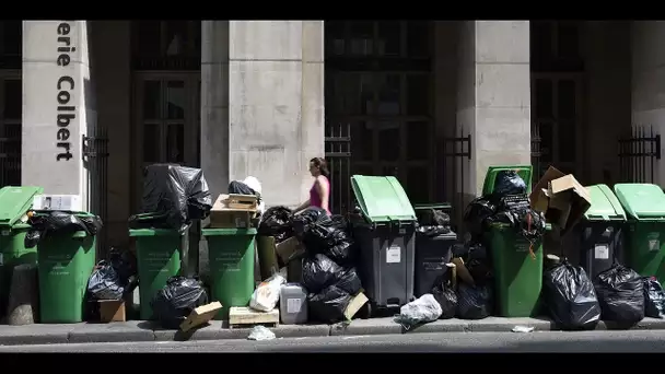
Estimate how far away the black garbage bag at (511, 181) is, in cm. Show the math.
Edge pixels: (494, 185), (527, 185)
Physical size: about 36.6 cm
Size in the image = 527 - 494 = 33 px
Focal length: about 800 px
Depth = focal length * physical size / size in the image = 800 * 36.6 / 33 = 887.3 cm
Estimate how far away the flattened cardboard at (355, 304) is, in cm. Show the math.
Edge pixels: (365, 294), (344, 317)
Physical size: about 33.0 cm
Size in the image = sqrt((365 - 344)^2 + (317 - 294)^2) = 31 px
Depth = focal length * physical size / size in the image = 800 * 33.0 / 31 = 851.6 cm
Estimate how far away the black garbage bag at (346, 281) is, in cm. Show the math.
Edge pixels: (355, 268), (337, 287)
Physical size: about 27.9 cm
Size in the image = sqrt((355 - 337)^2 + (287 - 268)^2) = 26 px
Depth = focal length * physical size / size in the image = 800 * 27.9 / 26 = 858.5 cm
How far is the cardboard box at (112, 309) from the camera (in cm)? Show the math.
Edge pixels: (98, 311), (126, 311)
Physical size: about 29.5 cm
Size in the image = 126 - 98 = 28 px
Depth = focal length * physical size / size in the image = 800 * 29.5 / 28 = 842.9 cm
